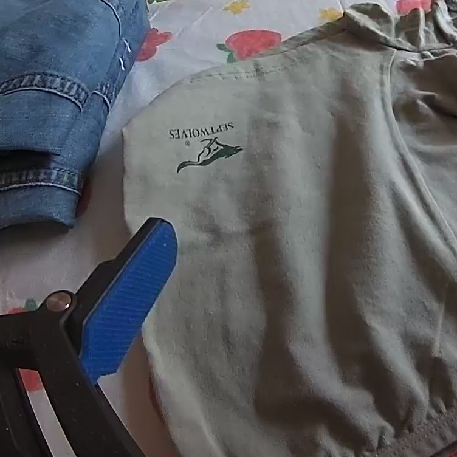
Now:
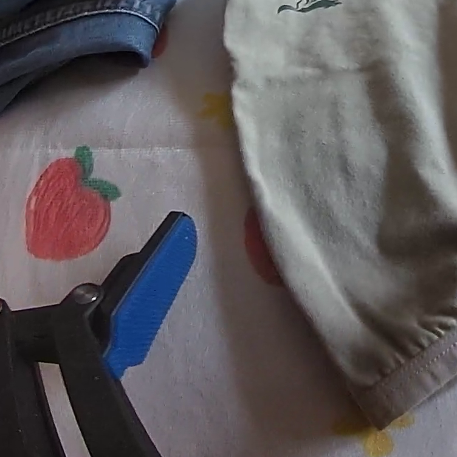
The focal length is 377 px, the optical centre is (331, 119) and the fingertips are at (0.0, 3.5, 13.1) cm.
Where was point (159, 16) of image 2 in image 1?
[78, 178]
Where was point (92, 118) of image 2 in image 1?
[35, 273]
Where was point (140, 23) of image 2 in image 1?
[59, 192]
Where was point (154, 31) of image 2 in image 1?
[73, 195]
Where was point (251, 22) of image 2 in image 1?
[150, 187]
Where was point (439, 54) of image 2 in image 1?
[333, 202]
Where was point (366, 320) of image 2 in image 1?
out of view
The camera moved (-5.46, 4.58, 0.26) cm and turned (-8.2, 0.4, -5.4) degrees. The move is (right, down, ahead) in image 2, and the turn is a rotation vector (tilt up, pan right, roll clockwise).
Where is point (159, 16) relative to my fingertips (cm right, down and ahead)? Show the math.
In image 1: (78, 178)
Lens distortion: too large to triangulate
Depth ~ 16.4 cm
Right of the camera ~ -8.3 cm
Down from the camera ~ -5.0 cm
From the fingertips = (right, down, depth) - fingertips = (-8.3, -5.0, 16.4) - (0.0, 3.5, 13.1) = (-8.3, -8.5, 3.3) cm
Would closing now pinch that exact spot? no
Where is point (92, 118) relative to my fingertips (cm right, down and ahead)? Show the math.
In image 1: (35, 273)
Lens distortion: too large to triangulate
Depth ~ 14.4 cm
Right of the camera ~ -10.7 cm
Down from the camera ~ -0.1 cm
From the fingertips = (right, down, depth) - fingertips = (-10.7, -0.1, 14.4) - (0.0, 3.5, 13.1) = (-10.7, -3.6, 1.3) cm
Would closing now pinch that exact spot? no
